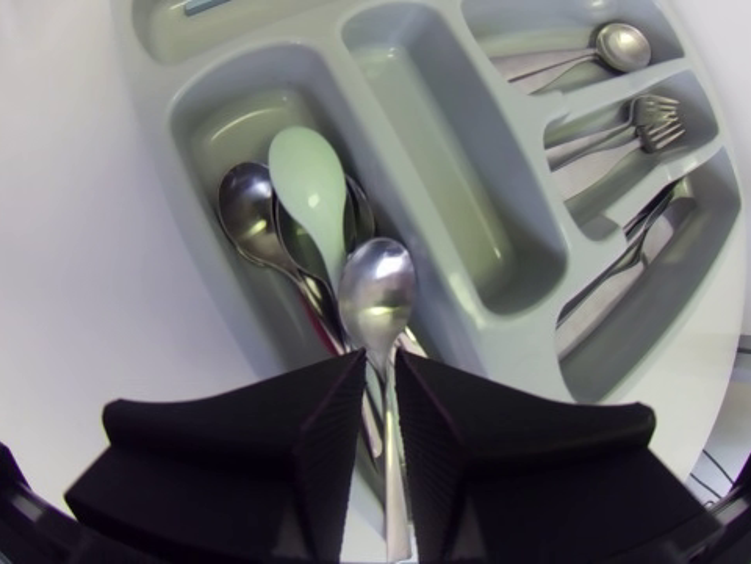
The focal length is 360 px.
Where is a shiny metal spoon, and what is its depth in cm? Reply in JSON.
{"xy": [377, 290], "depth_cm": 10.8}
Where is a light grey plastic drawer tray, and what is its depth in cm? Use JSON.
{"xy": [415, 141], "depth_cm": 14.2}
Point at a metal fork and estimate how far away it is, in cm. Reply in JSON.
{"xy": [650, 121], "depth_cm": 19.8}
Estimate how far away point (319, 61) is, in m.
0.105
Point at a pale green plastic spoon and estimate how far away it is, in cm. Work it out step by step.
Position in the image: (309, 179)
Opposite edges: (292, 216), (346, 192)
Size in the image = √((346 − 292)² + (216 − 192)²) = 59 px
Real size ≈ 2.0 cm
Depth = focal length × real size ÷ size in the image = 360 × 2.0 ÷ 59 = 12.2 cm
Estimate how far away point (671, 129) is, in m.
0.201
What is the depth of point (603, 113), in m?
0.186
